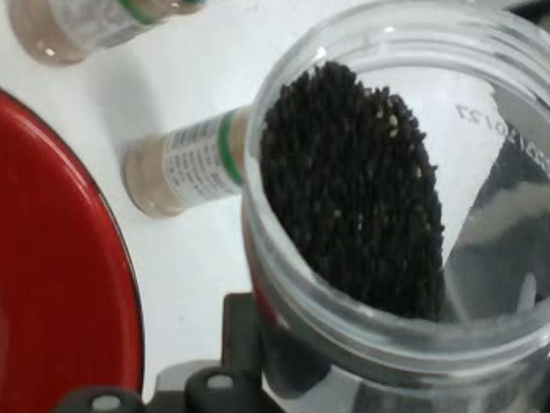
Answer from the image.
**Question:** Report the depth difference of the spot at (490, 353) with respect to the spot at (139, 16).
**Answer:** -19.6 cm

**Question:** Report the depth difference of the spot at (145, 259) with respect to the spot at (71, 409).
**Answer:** 26.9 cm

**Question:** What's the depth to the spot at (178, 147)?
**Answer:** 39.0 cm

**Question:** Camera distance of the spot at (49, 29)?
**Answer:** 36.5 cm

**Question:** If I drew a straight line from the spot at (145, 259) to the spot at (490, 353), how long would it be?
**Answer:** 27.0 cm

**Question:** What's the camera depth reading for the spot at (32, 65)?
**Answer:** 37.7 cm

